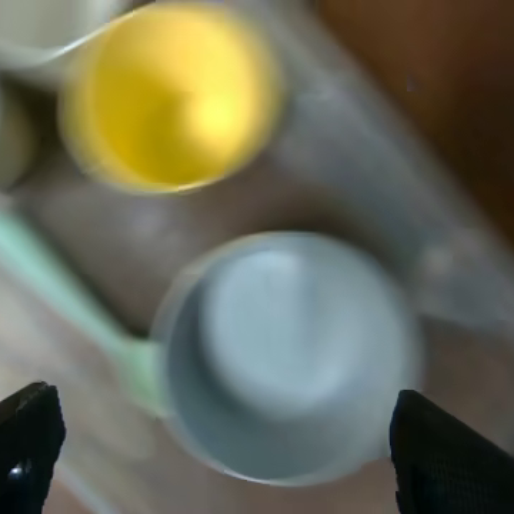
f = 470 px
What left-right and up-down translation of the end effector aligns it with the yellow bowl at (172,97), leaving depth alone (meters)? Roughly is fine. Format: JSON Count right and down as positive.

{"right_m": -0.03, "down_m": -0.04}

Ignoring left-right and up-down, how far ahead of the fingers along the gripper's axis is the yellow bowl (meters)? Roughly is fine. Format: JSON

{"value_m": 0.20}

